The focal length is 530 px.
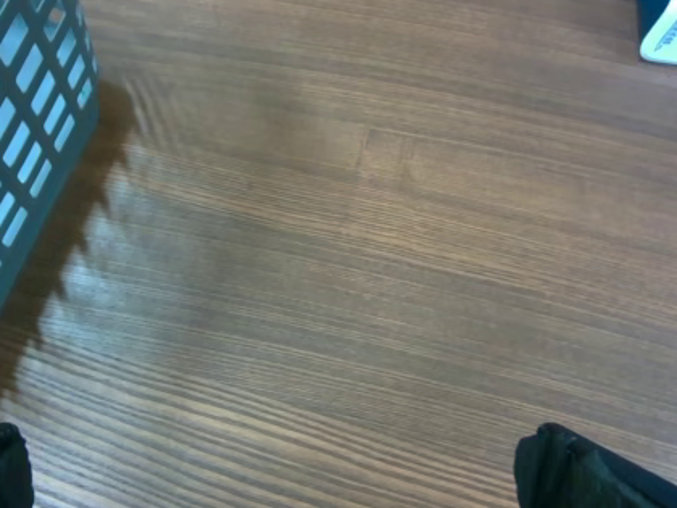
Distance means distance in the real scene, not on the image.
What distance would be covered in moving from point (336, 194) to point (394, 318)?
0.103m

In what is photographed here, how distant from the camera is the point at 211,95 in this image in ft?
1.372

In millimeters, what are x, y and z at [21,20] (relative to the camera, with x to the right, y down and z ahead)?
(-163, -120, 254)

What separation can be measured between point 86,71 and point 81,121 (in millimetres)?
36

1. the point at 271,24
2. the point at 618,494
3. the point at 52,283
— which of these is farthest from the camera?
the point at 271,24

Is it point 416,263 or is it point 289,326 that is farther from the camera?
point 416,263

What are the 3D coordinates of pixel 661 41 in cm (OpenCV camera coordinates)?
(25.8, -17.1, 45.3)

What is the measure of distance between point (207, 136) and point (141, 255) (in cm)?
10.9

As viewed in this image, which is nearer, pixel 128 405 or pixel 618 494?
pixel 618 494

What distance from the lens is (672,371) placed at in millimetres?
379

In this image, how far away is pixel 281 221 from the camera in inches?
15.22

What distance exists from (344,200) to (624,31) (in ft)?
0.978

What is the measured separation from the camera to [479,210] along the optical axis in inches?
16.02

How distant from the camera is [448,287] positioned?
38.3 centimetres

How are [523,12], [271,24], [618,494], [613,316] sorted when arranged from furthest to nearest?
1. [523,12]
2. [271,24]
3. [613,316]
4. [618,494]

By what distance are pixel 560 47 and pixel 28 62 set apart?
1.357ft

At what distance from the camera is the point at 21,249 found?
1.082 feet

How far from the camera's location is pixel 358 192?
402 mm

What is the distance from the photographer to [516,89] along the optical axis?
45.0 centimetres

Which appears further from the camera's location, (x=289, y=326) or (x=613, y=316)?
(x=613, y=316)

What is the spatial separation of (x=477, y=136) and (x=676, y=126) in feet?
0.534

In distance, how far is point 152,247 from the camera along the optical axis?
0.369 metres

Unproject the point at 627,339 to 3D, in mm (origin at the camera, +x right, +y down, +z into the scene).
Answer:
(200, 60, 384)
